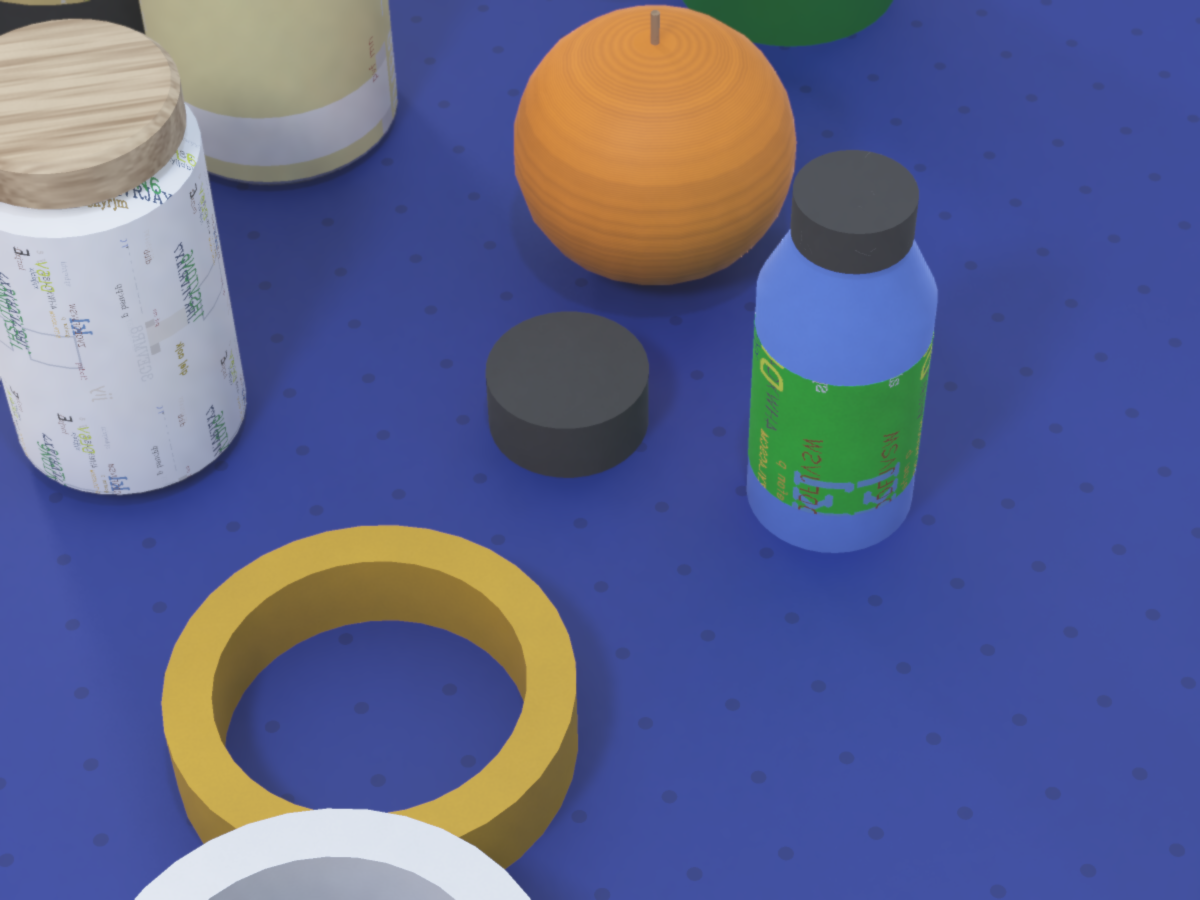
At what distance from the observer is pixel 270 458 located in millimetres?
658

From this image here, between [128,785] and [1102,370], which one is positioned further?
[1102,370]

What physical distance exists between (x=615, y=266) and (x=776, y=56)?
13.7 centimetres

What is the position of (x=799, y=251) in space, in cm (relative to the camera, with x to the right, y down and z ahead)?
(4.8, -4.8, 57.3)

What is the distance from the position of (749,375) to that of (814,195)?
0.383ft

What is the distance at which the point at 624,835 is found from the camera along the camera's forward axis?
1.884 feet

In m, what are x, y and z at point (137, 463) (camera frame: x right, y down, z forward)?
(-0.123, 0.004, 0.634)

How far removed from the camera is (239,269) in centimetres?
70.9

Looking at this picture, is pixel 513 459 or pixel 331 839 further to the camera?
pixel 513 459

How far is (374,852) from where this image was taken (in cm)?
51.5

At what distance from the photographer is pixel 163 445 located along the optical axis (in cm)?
63.2

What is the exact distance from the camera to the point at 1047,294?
2.289 feet

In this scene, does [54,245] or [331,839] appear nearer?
[331,839]

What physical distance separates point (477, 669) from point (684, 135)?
0.513 ft

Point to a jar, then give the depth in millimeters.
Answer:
(110, 264), 582 millimeters

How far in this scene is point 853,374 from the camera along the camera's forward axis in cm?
58.2

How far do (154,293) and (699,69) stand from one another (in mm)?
164

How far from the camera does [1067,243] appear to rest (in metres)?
0.712

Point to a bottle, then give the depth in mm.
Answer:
(841, 358), 578 mm
